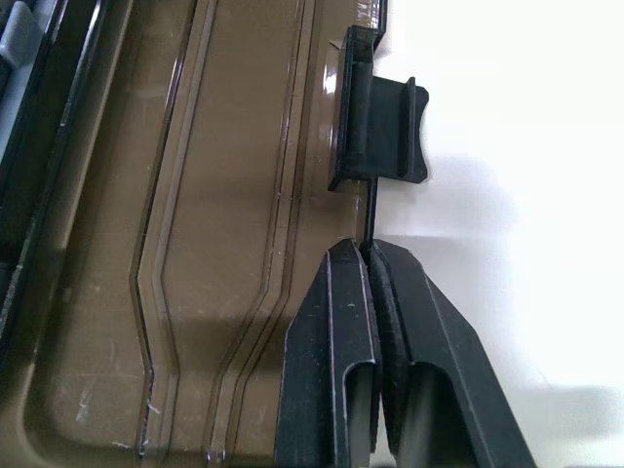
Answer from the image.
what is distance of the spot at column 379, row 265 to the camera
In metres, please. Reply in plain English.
The estimated depth of the spot at column 379, row 265 from the camera is 0.081 m.

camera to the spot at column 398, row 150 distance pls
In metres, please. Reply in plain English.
Looking through the camera, the spot at column 398, row 150 is about 0.108 m away.

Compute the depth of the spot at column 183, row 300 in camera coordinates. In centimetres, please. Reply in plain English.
The spot at column 183, row 300 has a depth from the camera of 9.4 cm.

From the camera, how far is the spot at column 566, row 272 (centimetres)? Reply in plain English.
The range from the camera to the spot at column 566, row 272 is 11.7 cm.

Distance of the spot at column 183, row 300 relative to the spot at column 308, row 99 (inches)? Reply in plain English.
Straight-line distance, the spot at column 308, row 99 to the spot at column 183, row 300: 2.7 in.

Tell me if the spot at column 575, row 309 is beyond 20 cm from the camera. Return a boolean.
false

